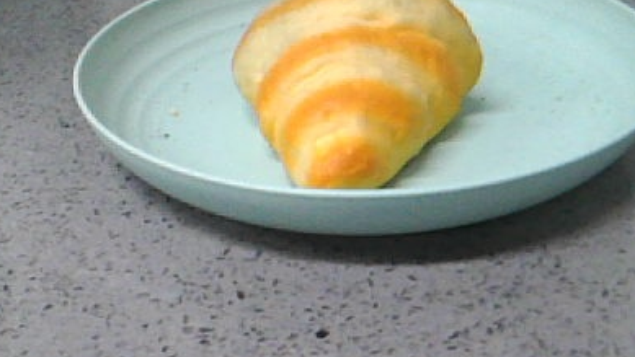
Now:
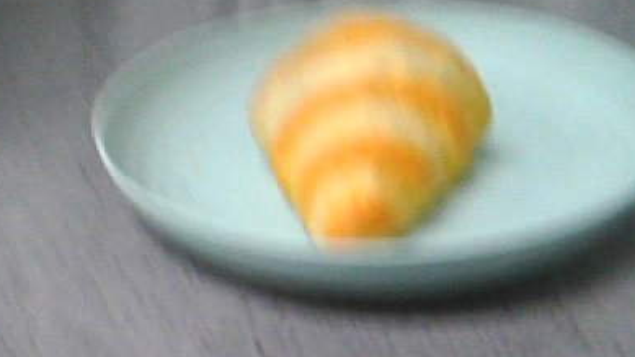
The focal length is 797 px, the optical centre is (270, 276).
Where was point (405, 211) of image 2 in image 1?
[391, 158]
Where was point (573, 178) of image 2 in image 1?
[562, 125]
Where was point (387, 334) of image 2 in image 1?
[369, 279]
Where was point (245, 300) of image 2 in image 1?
[225, 247]
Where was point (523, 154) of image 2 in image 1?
[511, 102]
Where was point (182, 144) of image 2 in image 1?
[163, 94]
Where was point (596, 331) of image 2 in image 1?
[582, 274]
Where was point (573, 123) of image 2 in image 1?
[563, 71]
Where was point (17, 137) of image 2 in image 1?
out of view
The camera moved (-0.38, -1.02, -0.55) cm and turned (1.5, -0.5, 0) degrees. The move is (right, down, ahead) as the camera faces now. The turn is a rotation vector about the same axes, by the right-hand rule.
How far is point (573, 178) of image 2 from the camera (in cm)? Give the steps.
Match in image 1: (562, 125)
Lens distortion: small
Corrected for the turn = (562, 125) rotated by (-1.5, 0.5, 0) degrees = (569, 146)
Parallax in y = 146 - 178 = -32 px
Pixels from centre = 146 - 276 = -130 px
Depth = (focal length * move down - pixels from centre * move ahead) / parallax = (797 * (-1.02) - (-130) * (-0.55)) / (-32) = (-812.94 - 71.5) / (-32) = -884.44 / (-32) = 27.6 cm
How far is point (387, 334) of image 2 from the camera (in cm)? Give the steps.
Match in image 1: (369, 279)
Lens distortion: small
Corrected for the turn = (369, 279) rotated by (-1.5, 0.5, 0) degrees = (376, 300)
Parallax in y = 300 - 334 = -34 px
Pixels from centre = 300 - 276 = 24 px
Depth = (focal length * move down - pixels from centre * move ahead) / parallax = (797 * (-1.02) - 24 * (-0.55)) / (-34) = (-812.94 - (-13.2)) / (-34) = -799.74 / (-34) = 23.5 cm
